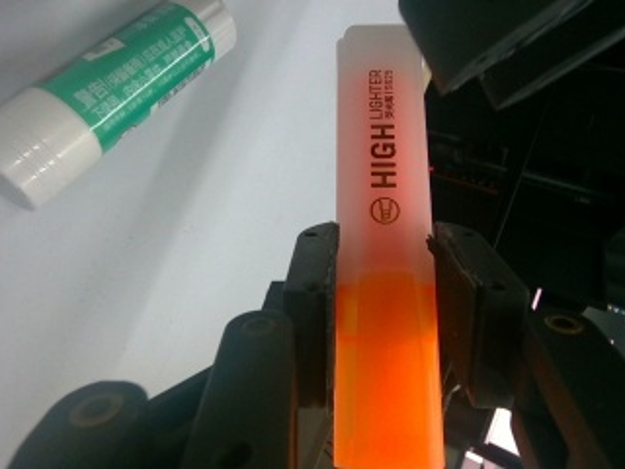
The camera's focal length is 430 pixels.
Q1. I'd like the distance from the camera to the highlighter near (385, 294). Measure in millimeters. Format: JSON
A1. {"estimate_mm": 83}

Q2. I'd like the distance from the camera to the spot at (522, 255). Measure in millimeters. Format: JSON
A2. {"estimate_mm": 1713}

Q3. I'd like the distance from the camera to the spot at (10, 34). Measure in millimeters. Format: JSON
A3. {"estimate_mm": 127}

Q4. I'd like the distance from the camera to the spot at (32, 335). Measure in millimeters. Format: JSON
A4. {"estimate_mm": 162}

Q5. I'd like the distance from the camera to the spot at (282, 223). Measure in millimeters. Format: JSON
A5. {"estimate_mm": 289}

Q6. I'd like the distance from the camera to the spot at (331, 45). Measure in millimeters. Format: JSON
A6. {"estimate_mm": 270}

